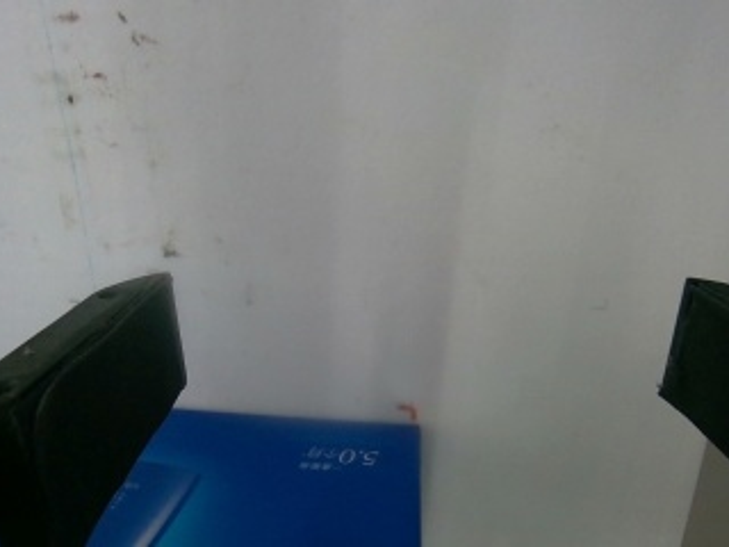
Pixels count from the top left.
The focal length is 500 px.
Taking depth into account, the point at (370, 112) and the point at (133, 35) are 102 mm apart.
Taking depth into account, the point at (495, 507) and the point at (495, 35) are 226 mm apart.
Taking depth into account, the point at (449, 336) and the point at (258, 308) are 91 mm apart.
The z-distance from the camera to the point at (133, 35) is 203 mm.
Comparing the point at (495, 35) with the point at (258, 308), the object at greater depth is the point at (258, 308).
The point at (370, 112) lies at roughly 203 mm from the camera.
From the lens, the point at (495, 507) is about 257 mm away.
In this image, the depth of the point at (449, 336) is roughly 230 mm.
